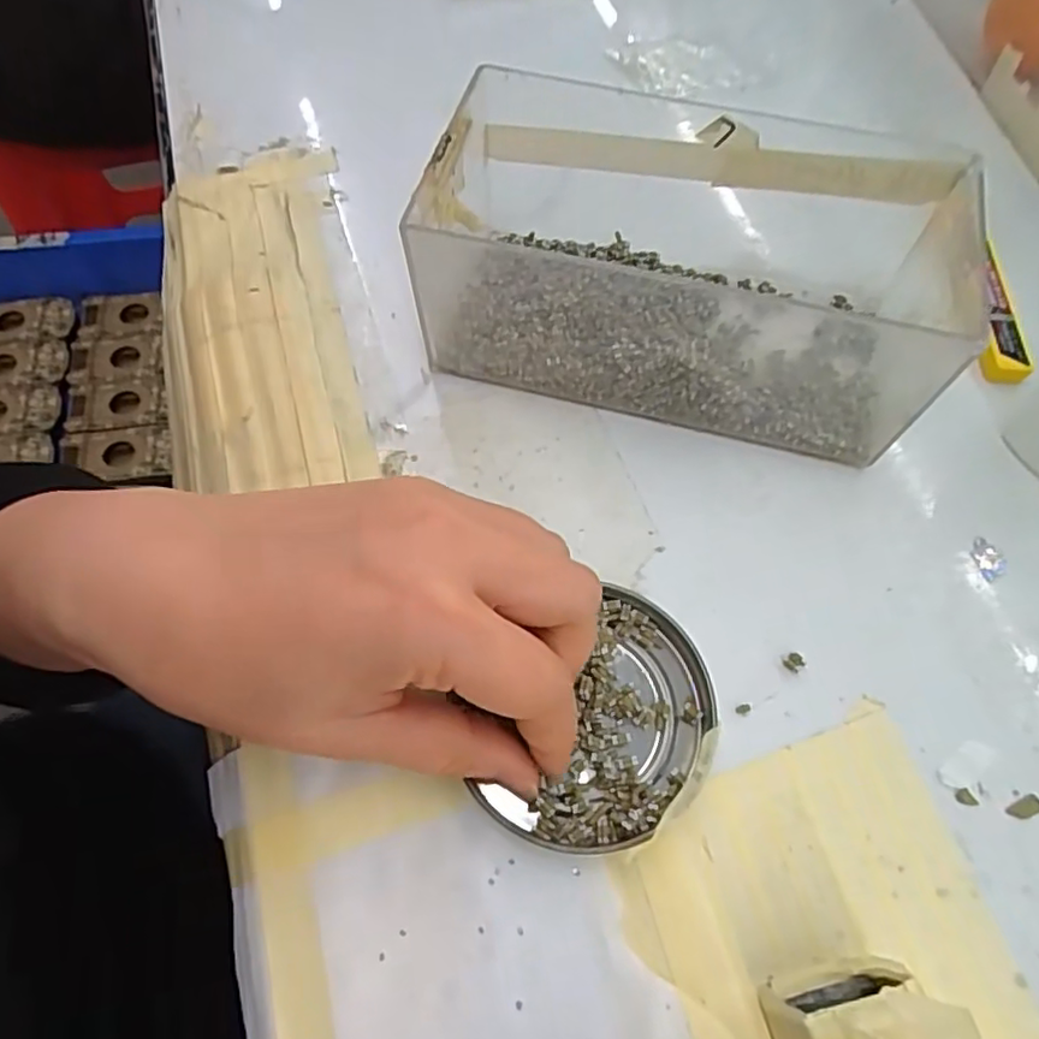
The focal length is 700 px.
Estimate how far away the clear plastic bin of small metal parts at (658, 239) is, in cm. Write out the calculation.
Edges: (404, 210), (988, 334)
Actual size ~ 22.5 cm
Apparent size = sqrt((988 - 404)**2 + (334 - 210)**2) = 597 px
Depth = focal length * actual size / apparent size = 700 * 22.5 / 597 = 26.4 cm
